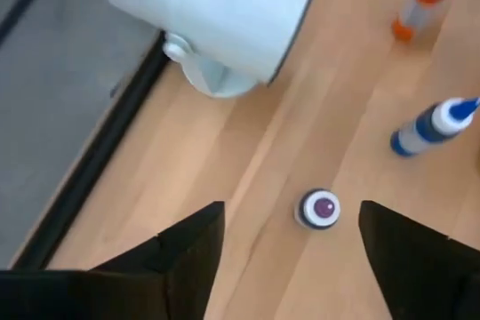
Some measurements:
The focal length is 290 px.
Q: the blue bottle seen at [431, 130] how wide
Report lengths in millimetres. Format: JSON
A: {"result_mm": 32}
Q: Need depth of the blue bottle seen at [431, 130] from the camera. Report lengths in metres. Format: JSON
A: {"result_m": 0.256}
